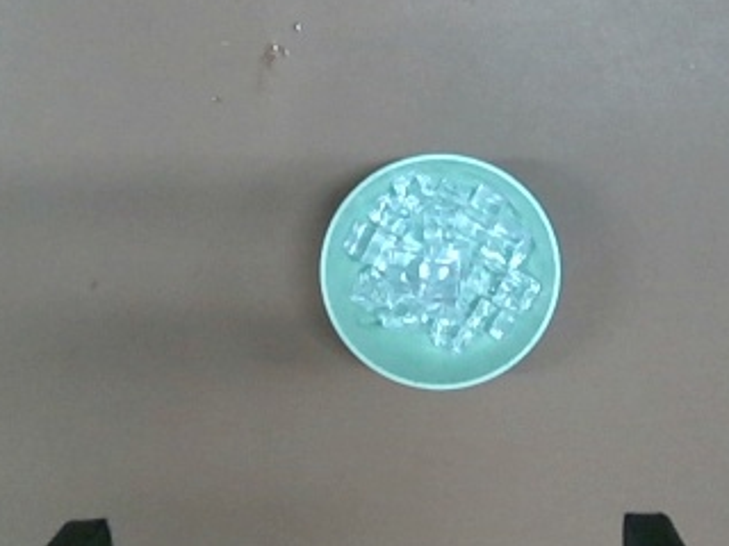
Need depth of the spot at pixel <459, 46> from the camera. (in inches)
~20.2 in
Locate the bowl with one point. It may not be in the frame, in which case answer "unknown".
<440, 274>
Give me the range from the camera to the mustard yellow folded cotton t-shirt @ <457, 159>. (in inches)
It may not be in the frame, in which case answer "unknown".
unknown
